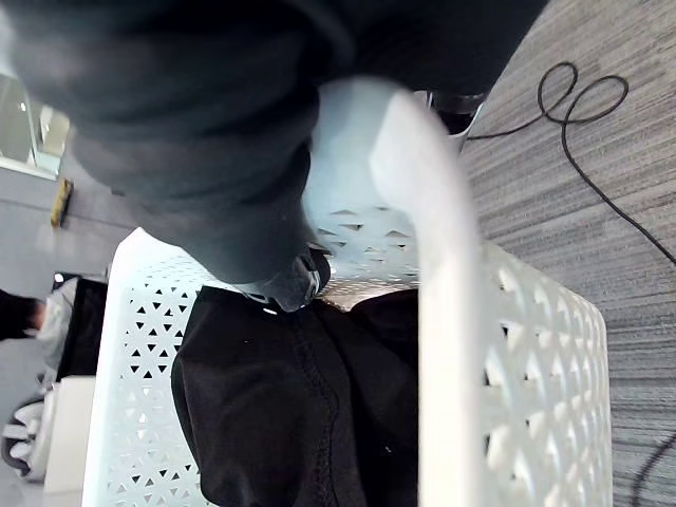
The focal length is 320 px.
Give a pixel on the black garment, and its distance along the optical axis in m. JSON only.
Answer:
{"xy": [286, 421], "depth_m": 0.117}

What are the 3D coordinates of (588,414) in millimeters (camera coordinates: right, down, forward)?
(93, 54, 113)

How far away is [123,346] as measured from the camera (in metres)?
0.188

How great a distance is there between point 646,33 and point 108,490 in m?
1.007

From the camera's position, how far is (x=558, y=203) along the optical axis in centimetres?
66.3

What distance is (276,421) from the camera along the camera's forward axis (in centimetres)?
11.8

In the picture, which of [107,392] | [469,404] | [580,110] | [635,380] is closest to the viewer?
[469,404]

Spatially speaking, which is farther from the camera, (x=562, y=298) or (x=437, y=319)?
(x=562, y=298)

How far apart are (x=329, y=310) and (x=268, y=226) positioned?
0.071 meters

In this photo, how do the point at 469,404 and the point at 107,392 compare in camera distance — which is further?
the point at 107,392

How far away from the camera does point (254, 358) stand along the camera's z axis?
130 mm

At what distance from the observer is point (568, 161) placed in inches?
25.99

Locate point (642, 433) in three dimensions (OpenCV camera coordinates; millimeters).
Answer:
(512, 279, 507)

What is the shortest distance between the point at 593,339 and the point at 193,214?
0.154 m

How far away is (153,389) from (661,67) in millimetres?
908

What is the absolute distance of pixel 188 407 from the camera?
13.3 centimetres

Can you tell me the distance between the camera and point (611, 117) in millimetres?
612

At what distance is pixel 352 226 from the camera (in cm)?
8.5
